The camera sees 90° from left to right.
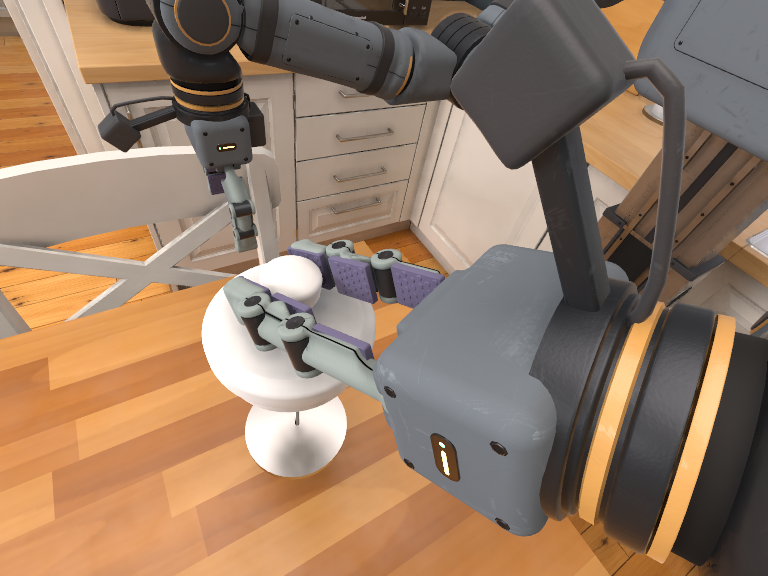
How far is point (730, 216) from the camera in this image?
0.618m

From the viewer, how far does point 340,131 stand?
1399mm

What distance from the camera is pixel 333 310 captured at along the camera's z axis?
22.6cm

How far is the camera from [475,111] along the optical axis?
0.079 metres

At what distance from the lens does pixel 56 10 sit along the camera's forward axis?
4.044 feet

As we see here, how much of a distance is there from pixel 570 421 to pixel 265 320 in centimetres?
12.6

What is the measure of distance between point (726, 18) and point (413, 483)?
0.596 metres

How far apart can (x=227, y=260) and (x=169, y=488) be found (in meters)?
1.312

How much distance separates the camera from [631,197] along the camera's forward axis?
2.426ft

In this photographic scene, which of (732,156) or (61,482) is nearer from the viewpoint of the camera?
(61,482)

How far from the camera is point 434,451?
107 mm

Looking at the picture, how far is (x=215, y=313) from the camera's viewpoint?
214 mm

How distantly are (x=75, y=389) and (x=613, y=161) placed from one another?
3.867 feet

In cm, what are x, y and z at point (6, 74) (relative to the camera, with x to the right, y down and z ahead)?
(-248.1, -140.3, 253.7)

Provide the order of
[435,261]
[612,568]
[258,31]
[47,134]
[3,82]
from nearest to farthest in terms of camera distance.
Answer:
[258,31] < [612,568] < [435,261] < [47,134] < [3,82]

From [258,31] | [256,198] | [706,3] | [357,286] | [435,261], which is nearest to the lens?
[357,286]

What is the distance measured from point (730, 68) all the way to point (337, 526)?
2.072 ft

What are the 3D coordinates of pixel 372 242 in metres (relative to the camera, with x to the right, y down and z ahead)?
(-0.060, -0.237, 2.011)

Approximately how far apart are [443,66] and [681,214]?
0.522 metres

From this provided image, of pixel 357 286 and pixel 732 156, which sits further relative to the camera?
pixel 732 156

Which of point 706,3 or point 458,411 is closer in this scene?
point 458,411

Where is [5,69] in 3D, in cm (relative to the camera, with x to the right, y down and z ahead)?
(-252.6, -145.8, 257.6)

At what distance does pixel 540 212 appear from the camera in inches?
50.24
